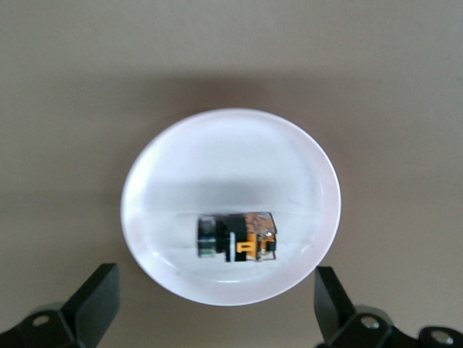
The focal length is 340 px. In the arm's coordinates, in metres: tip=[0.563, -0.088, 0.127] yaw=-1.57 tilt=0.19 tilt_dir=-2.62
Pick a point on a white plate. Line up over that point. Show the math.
White plate: at (223, 161)
Spot straight below the gripper: (213, 181)
Offset right in the image: about 0.009 m
Offset up in the image: about 0.017 m
Image right, in the arm's axes = (cos(yaw), sin(yaw)) = (cos(-1.57), sin(-1.57)) = (0.001, -1.000)
Image up, in the arm's axes = (-sin(yaw), cos(yaw)) = (1.000, 0.001)
Move = offset right * image right + offset up * image up = 0.009 * (0.001, -1.000) + 0.017 * (1.000, 0.001) = (0.017, -0.009) m
Goal = tip + move = (0.563, -0.088) + (0.017, -0.009) = (0.580, -0.097) m
Length of the move = sqrt(0.017^2 + (-0.009)^2) = 0.019 m
Lined up before moving (within 0.02 m)? 0.019 < 0.02, so yes
